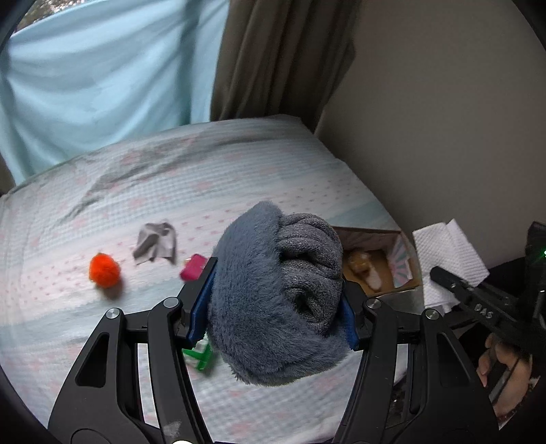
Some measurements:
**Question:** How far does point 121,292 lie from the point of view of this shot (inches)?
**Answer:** I'd say 14.6in.

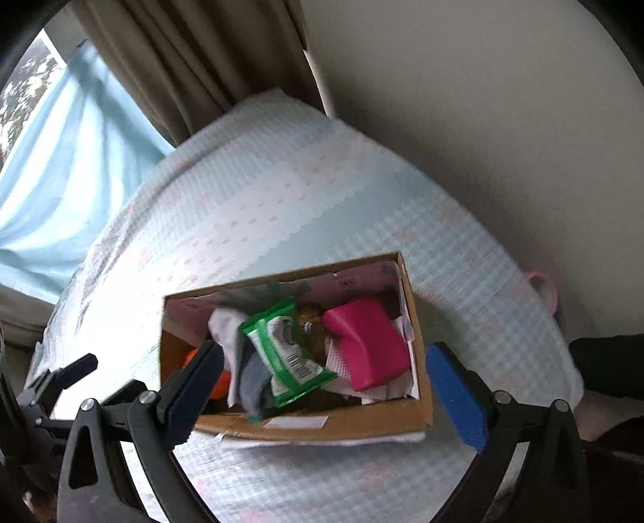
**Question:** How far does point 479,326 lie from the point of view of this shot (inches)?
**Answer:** I'd say 11.0in.

